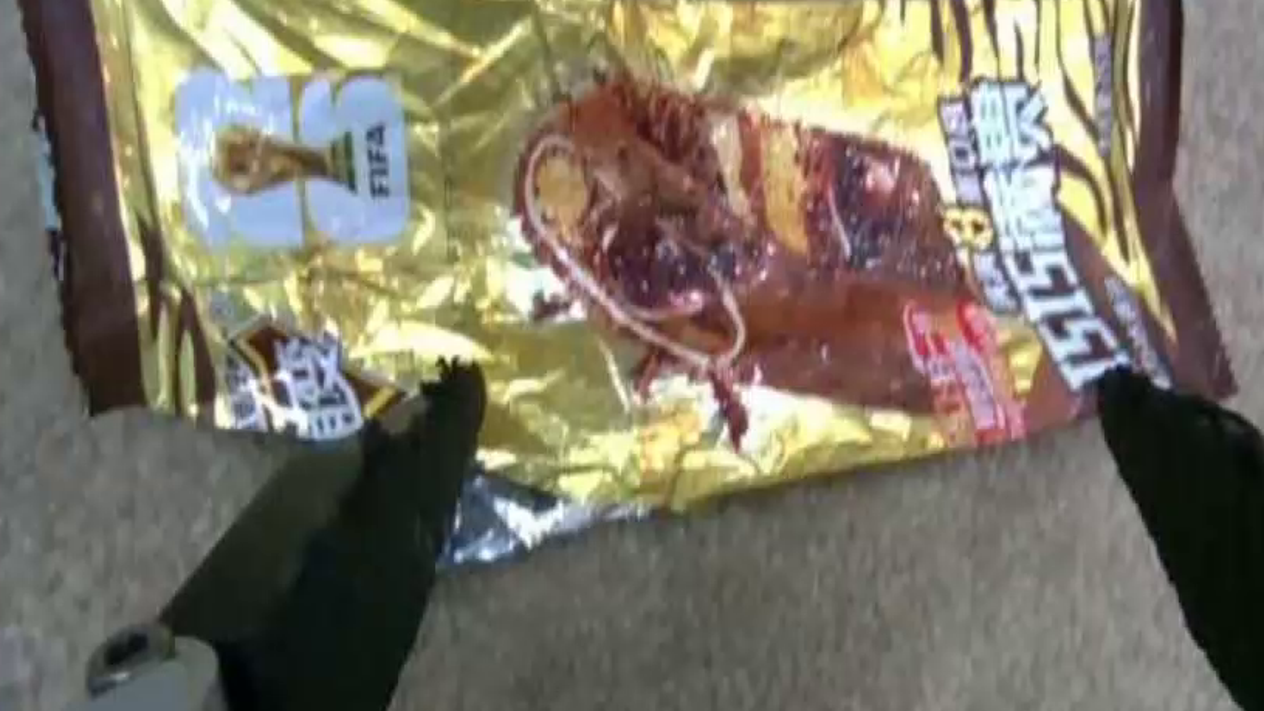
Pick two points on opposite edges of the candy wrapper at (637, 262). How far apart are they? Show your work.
Actual span ≈ 22.0 cm
Edge pixels: (51, 244), (1200, 281)
Apparent span = √((1200 - 51)² + (281 - 244)²) = 1150 px
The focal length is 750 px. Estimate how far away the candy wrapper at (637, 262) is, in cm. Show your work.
Distance from the camera = focal length × actual span / apparent span = 750 × 22.0 / 1150 = 14.3 cm
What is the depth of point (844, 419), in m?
0.146
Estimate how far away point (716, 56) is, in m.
0.147
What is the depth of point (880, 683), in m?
0.138
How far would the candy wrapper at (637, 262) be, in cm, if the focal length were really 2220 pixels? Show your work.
Distance from the camera = focal length × actual span / apparent span = 2220 × 22.0 / 1150 = 42.5 cm
